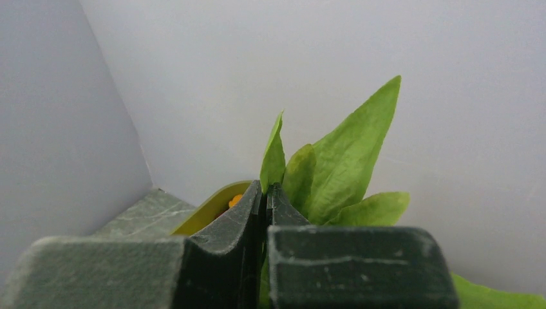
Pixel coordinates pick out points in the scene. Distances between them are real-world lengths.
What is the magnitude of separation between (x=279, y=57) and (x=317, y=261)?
1.349ft

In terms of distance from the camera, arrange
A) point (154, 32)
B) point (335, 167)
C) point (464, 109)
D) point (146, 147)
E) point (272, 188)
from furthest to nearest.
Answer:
1. point (146, 147)
2. point (154, 32)
3. point (464, 109)
4. point (335, 167)
5. point (272, 188)

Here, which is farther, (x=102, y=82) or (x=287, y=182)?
(x=102, y=82)

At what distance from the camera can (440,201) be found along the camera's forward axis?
38.4cm

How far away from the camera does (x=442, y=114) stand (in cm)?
32.9

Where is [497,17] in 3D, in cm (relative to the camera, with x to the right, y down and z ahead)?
(20.9, -12.9, 26.3)

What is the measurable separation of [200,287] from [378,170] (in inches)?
16.00

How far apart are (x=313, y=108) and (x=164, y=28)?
12.70 inches

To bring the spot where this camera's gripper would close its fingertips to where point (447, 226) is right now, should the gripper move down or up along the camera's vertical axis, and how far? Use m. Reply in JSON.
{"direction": "down", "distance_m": 0.087}

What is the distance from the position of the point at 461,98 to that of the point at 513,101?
0.045m

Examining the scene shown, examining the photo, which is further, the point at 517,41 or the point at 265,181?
the point at 517,41

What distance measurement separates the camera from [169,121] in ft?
2.153

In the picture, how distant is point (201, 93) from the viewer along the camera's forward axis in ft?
1.784

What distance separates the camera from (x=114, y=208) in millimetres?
777

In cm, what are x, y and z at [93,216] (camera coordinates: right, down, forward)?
(-48.9, 16.7, 73.1)

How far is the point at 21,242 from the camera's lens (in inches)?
23.94

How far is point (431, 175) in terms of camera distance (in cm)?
37.3

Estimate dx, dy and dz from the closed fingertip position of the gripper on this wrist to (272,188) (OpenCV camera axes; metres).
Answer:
(0.003, -0.002, -0.021)

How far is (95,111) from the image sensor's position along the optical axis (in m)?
0.678

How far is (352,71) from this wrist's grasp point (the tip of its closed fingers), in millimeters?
269

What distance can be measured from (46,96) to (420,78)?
71.0cm

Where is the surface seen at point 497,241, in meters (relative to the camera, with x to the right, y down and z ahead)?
(0.292, 0.118, 0.368)

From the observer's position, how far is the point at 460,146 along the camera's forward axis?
1.099ft

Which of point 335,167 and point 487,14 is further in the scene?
point 487,14

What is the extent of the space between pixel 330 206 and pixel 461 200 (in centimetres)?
29.2

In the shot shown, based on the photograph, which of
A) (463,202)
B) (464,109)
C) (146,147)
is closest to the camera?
(464,109)

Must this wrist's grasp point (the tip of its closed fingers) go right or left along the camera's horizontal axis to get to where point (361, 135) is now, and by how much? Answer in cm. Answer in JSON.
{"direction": "right", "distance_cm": 5.9}
